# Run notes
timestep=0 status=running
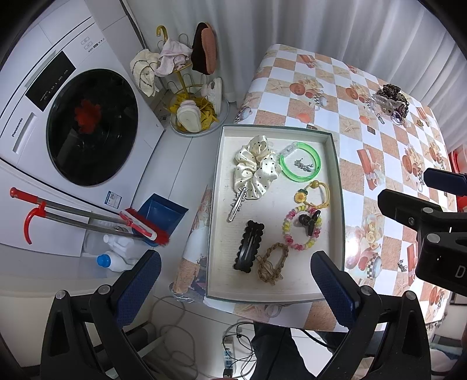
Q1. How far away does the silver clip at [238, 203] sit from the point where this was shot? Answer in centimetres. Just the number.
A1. 28.9

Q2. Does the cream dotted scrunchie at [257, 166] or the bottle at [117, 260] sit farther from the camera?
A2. bottle

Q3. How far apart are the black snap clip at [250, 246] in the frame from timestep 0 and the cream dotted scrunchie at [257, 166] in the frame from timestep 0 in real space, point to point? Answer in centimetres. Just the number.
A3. 12.8

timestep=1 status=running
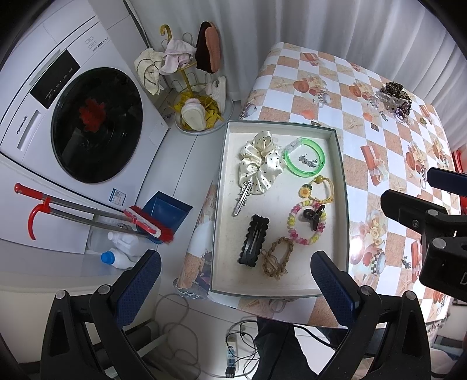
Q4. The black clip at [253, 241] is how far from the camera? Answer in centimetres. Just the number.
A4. 27.5

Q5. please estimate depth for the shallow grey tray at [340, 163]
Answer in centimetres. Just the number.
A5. 27.4

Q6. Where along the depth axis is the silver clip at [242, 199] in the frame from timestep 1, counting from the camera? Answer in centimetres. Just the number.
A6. 28.9

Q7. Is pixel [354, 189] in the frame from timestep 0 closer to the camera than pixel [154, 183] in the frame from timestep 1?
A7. Yes.

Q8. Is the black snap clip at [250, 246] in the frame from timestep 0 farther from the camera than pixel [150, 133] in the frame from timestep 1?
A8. No.

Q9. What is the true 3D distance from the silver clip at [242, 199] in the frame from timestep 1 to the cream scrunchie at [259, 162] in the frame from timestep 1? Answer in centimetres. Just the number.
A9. 6.7

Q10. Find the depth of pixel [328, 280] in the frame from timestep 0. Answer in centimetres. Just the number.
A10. 8.1

